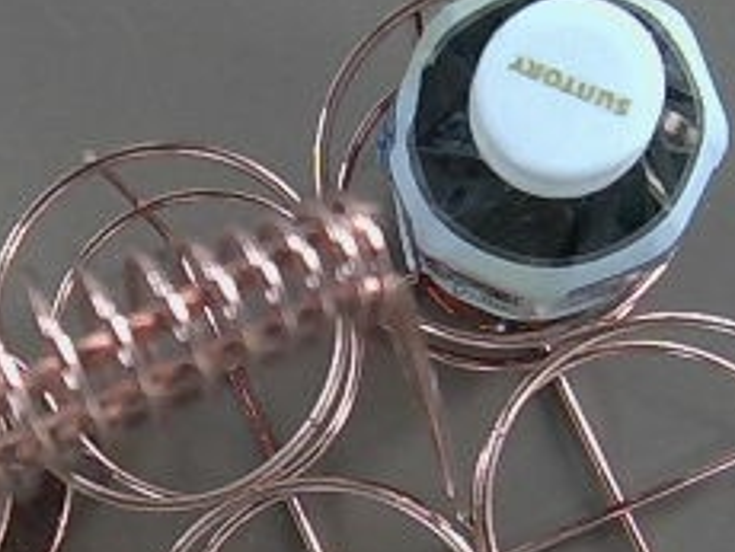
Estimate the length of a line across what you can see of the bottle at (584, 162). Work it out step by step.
Actual size: about 5.8 cm
Edge pixels: (406, 74), (689, 215)
Size in the image = sqrt((689 - 406)^2 + (215 - 74)^2) = 316 px
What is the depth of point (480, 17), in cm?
27.0
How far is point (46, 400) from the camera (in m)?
0.16
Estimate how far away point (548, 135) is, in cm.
24.0
